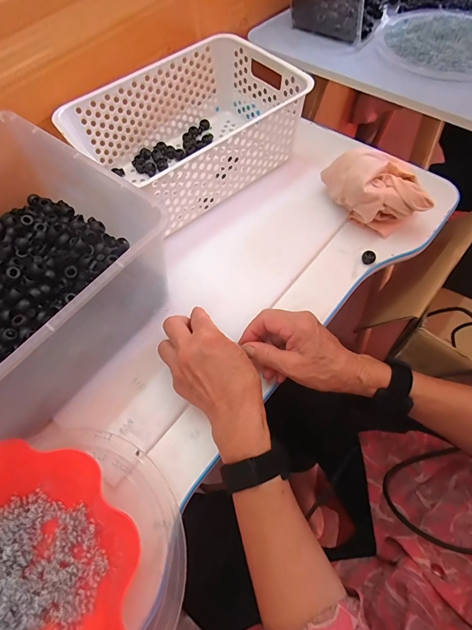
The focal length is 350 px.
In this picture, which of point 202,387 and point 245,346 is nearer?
point 202,387

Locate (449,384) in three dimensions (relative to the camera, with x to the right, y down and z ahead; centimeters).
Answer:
(21.8, 7.0, 35.3)

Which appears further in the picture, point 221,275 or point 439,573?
point 221,275

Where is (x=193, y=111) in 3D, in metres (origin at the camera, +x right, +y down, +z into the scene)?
(-0.073, -0.349, 0.595)

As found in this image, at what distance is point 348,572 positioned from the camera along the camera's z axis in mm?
402

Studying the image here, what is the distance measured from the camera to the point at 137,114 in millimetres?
539

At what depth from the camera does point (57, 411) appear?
388 millimetres

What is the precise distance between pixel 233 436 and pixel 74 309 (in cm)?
17.4

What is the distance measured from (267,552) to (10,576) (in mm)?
231

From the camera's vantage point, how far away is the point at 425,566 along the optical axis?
12.74 inches

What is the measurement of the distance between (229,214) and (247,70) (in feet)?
0.80

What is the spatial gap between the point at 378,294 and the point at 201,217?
49.5cm

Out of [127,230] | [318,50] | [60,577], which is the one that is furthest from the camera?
[318,50]

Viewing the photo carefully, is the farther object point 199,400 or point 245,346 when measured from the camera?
point 245,346

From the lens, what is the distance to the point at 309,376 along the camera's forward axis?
0.35 metres

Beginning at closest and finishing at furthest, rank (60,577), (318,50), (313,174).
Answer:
(60,577)
(313,174)
(318,50)

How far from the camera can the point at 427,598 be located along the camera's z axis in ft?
1.00

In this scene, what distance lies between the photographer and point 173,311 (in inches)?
17.01

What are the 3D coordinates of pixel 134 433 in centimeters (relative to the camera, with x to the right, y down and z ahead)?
(-11.1, 12.9, 37.8)

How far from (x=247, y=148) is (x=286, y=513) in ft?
1.42

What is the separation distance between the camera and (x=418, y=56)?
557mm

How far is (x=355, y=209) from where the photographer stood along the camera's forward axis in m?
0.47

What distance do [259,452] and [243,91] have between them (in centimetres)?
57.1
